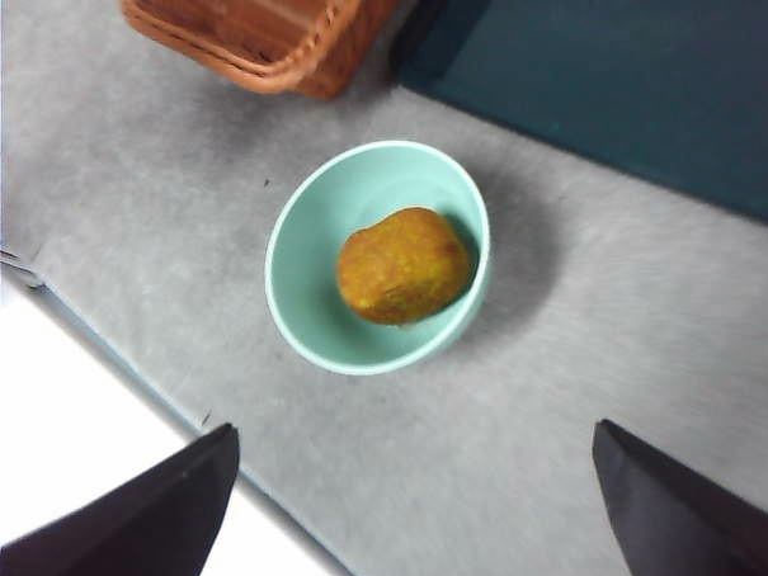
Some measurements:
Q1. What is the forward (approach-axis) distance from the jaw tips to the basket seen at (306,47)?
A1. approx. 9.8 in

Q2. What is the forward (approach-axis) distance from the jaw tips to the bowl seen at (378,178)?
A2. approx. 8.3 in

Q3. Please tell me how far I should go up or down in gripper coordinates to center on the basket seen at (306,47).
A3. 3.5 in up

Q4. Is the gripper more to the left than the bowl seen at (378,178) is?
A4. no

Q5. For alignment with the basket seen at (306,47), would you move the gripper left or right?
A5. left

